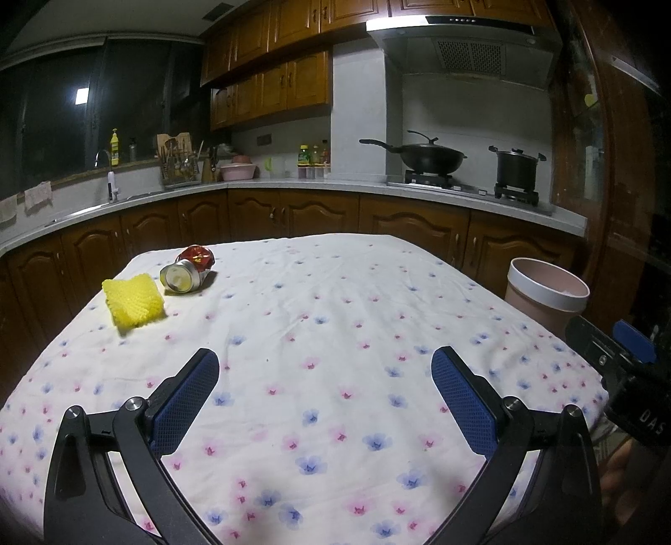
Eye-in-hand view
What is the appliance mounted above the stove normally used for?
It is a range hood, used to draw away smoke, steam and cooking smells.

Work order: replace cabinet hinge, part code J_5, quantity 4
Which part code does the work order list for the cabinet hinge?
The part code listed is J_5.

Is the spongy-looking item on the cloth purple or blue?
Yellow

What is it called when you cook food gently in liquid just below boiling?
Simmering

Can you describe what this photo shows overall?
It shows a kitchen with wooden cabinets, a long countertop and a stove, seen past two dark gripper jaws. In front is a large surface covered with a patterned cloth, with a few items lying on it. The windows at the left are dark.

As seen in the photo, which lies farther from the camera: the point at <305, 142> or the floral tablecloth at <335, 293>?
The point at <305, 142>.

